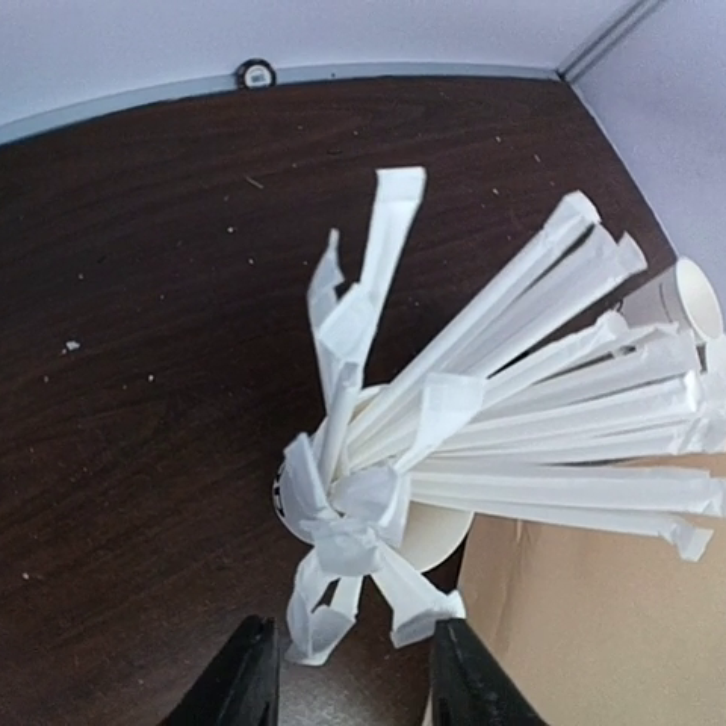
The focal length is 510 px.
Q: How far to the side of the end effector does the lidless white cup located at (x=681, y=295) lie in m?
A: 0.293 m to the right
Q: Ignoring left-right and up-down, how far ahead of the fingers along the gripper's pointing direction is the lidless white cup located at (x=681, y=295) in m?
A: 0.324 m
